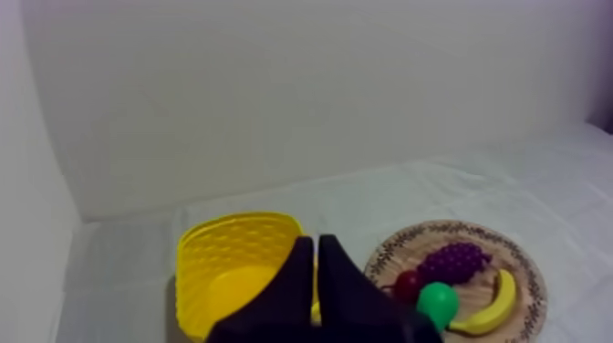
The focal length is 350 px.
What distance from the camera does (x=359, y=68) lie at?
0.752 m

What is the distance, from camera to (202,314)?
1.591 feet

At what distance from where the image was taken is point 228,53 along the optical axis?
657 mm

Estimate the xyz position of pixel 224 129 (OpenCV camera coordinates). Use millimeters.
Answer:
(-171, -93, 728)

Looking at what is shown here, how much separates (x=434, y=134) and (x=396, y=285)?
1.665 feet

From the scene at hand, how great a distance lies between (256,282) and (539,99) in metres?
1.029

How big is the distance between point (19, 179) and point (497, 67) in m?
1.147

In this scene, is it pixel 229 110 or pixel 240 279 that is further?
pixel 229 110

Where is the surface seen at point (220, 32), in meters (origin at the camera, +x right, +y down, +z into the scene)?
(-0.167, -0.275, 0.632)

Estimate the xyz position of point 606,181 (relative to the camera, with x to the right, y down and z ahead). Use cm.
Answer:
(88.4, 2.0, 76.0)

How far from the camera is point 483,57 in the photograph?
2.704 feet

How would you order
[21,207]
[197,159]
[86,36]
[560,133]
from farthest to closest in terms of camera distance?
[560,133], [197,159], [86,36], [21,207]

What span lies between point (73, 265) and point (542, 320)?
0.877m

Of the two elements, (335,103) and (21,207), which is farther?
(335,103)

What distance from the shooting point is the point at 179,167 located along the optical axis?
735mm

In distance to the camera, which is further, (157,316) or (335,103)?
(335,103)

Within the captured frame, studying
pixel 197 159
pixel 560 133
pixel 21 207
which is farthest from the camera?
pixel 560 133

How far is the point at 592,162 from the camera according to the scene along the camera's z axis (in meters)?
0.853

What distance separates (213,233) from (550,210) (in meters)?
0.734

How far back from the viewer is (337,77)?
0.747 m

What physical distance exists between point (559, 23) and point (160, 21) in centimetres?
114.6

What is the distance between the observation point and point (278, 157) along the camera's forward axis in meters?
0.795

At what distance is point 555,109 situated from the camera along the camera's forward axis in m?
1.009
